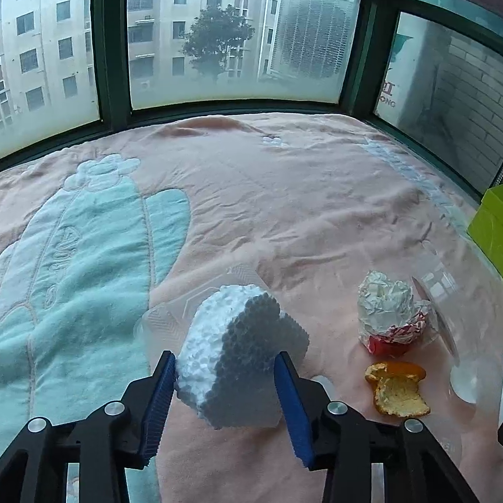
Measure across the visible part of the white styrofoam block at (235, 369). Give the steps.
Actual span ≈ 6.3 cm
Endpoints: (213, 426), (266, 291)
Span in pixels = √((266 − 213)² + (426 − 291)²) = 145 px
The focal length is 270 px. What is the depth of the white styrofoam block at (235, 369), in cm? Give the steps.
Distance from the camera = focal length × actual span / span in pixels = 270 × 6.3 / 145 = 11.7 cm
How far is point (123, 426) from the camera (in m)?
0.071
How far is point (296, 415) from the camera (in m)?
0.081
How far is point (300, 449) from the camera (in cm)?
7.0
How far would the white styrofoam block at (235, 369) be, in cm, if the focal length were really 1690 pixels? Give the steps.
Distance from the camera = focal length × actual span / span in pixels = 1690 × 6.3 / 145 = 73.4 cm
